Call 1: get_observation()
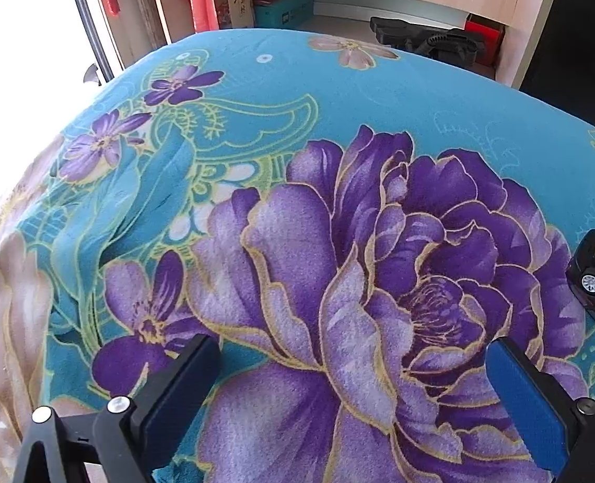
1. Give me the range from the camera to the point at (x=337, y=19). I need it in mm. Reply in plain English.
Estimated at 1241 millimetres.
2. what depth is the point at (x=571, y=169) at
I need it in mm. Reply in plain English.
It's roughly 147 millimetres from the lens.
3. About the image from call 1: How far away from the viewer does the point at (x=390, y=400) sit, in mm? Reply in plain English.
The camera is 105 millimetres from the point at (x=390, y=400).
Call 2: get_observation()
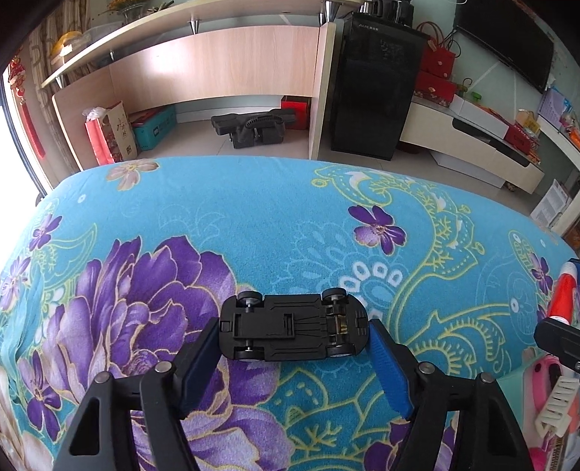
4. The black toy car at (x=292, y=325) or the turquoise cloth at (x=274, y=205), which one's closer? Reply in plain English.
The black toy car, it seems.
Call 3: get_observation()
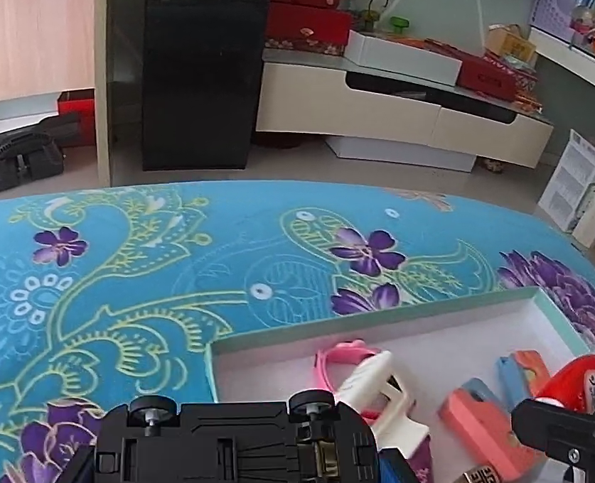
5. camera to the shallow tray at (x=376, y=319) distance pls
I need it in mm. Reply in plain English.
The shallow tray at (x=376, y=319) sits about 277 millimetres away.
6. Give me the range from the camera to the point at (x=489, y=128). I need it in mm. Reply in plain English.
The point at (x=489, y=128) sits about 1577 millimetres away.
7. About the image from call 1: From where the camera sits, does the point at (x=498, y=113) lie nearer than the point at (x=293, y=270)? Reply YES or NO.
NO
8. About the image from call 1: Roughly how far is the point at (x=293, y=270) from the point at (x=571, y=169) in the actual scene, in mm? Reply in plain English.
Looks like 186 millimetres.
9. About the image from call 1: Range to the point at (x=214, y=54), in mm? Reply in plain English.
Somewhere near 249 millimetres.
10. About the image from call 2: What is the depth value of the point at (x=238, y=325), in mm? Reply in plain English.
102 millimetres or so.
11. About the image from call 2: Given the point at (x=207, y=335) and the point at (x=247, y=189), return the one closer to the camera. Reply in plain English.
Pretty sure it's the point at (x=207, y=335).
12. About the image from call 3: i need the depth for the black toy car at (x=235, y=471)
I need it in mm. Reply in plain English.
Around 92 millimetres.
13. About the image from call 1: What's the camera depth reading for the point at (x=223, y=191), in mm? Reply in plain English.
161 millimetres from the camera.
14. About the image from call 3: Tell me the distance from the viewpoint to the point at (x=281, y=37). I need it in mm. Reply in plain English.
It's 1331 millimetres away.
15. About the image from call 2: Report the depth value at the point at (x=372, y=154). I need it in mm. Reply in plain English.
Depth: 1058 millimetres.
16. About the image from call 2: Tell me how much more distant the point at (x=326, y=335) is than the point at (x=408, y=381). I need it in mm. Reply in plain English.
That's about 41 millimetres.
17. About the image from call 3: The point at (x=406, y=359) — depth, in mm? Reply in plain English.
281 millimetres or so.
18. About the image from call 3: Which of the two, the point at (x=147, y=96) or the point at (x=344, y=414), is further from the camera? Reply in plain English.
Farther: the point at (x=147, y=96)
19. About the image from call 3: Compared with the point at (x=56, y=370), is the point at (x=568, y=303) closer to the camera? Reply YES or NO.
NO
